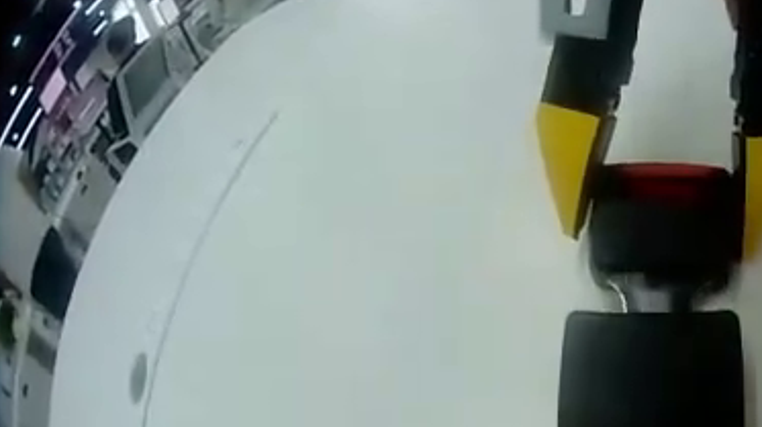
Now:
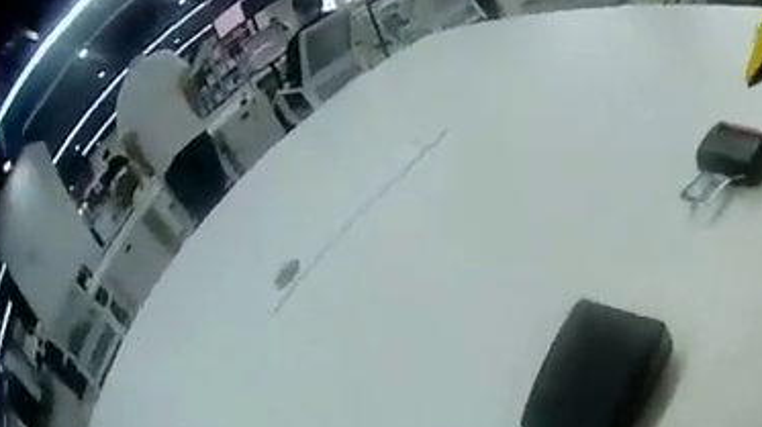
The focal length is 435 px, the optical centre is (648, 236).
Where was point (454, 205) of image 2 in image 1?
[297, 212]
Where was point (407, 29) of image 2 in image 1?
[220, 36]
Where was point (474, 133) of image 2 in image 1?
[304, 110]
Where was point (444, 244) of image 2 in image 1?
[297, 274]
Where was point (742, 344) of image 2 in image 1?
out of view
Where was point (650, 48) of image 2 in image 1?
out of view
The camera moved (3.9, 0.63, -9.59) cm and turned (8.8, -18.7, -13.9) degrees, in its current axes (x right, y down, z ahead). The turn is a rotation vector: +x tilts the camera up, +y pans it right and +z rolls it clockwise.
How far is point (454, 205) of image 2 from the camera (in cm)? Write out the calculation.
Same point in image 1: (297, 212)
Lens distortion: too large to triangulate
Depth: about 33.8 cm
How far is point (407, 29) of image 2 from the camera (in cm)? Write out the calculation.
Same point in image 1: (220, 36)
Lens distortion: too large to triangulate
Depth: about 223.9 cm
